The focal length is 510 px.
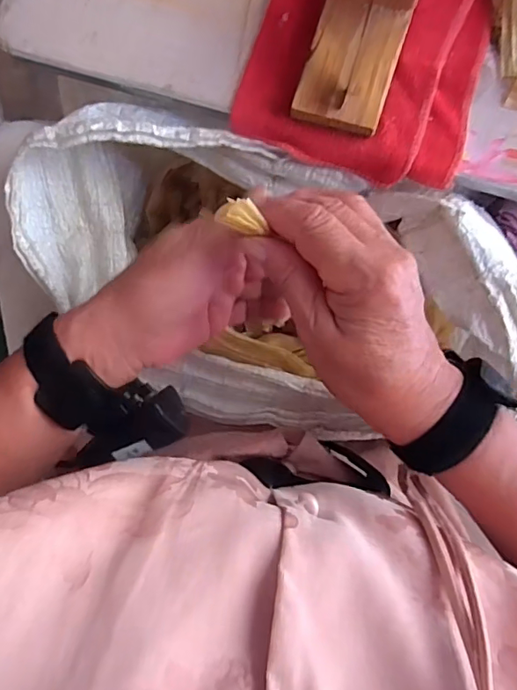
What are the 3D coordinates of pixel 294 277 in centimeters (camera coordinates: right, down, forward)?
(1.7, -3.3, 24.8)

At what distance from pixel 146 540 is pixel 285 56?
338 mm

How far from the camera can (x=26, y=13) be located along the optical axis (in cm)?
38.3

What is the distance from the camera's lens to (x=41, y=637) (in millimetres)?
165

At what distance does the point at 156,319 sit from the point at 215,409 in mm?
120

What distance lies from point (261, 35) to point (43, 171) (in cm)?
19.3

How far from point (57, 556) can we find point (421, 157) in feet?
1.08

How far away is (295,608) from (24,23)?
448mm

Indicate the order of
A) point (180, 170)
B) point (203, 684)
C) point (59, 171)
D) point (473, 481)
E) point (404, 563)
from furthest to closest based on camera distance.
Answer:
1. point (180, 170)
2. point (59, 171)
3. point (473, 481)
4. point (404, 563)
5. point (203, 684)

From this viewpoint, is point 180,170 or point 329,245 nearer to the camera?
point 329,245

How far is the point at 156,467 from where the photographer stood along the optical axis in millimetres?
222

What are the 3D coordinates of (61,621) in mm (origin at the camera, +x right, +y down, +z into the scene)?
(-67, 93, 171)

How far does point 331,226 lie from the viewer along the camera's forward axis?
0.23 m

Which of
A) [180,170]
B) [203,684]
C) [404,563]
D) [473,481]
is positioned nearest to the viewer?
[203,684]

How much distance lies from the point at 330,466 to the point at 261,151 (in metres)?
0.23

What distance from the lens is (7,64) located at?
55.8 centimetres

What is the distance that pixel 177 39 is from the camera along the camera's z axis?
1.240 ft

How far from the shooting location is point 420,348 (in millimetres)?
252

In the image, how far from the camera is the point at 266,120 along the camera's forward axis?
36.5 centimetres

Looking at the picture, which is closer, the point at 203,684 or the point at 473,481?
the point at 203,684

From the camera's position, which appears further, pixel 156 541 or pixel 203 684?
pixel 156 541

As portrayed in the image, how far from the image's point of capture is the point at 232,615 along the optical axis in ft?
0.62

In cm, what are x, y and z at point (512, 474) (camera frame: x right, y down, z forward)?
(12.3, 6.2, 25.9)
